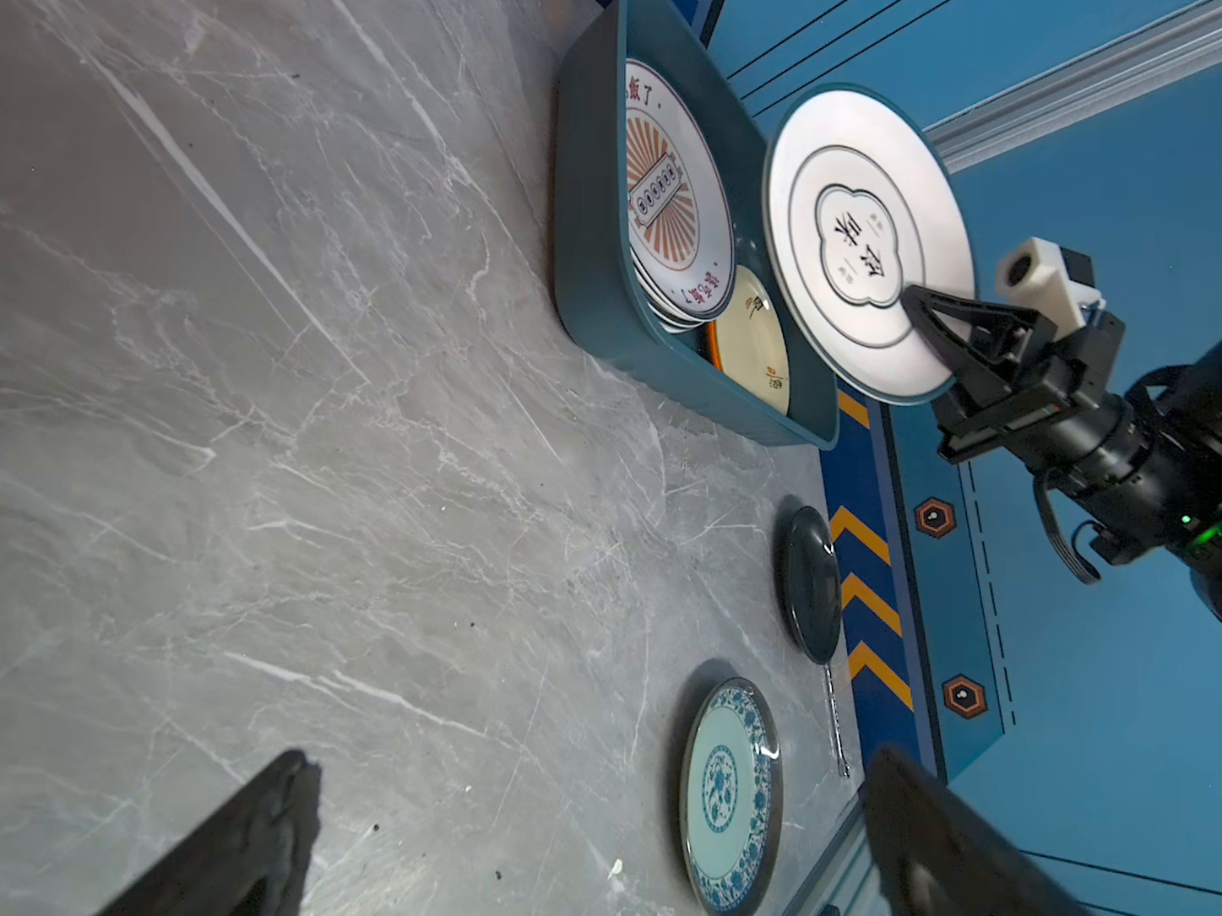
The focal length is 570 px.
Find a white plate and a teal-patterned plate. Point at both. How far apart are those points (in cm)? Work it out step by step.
White plate: at (677, 211), depth ≈ 43.4 cm
Teal-patterned plate: at (734, 756), depth ≈ 45.0 cm
Offset across the image ≈ 40.1 cm
Depth offset = 45.0 − 43.4 = 1.6 cm
Distance = √(offset across the image² + depth offset²) = √(40.1² + 1.6²) = 40.1 cm
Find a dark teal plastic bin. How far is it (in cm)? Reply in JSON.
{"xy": [610, 321], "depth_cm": 33.2}
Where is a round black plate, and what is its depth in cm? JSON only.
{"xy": [807, 563], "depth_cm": 60.8}
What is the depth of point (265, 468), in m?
0.218
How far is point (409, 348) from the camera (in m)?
0.275
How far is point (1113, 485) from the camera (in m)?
0.330
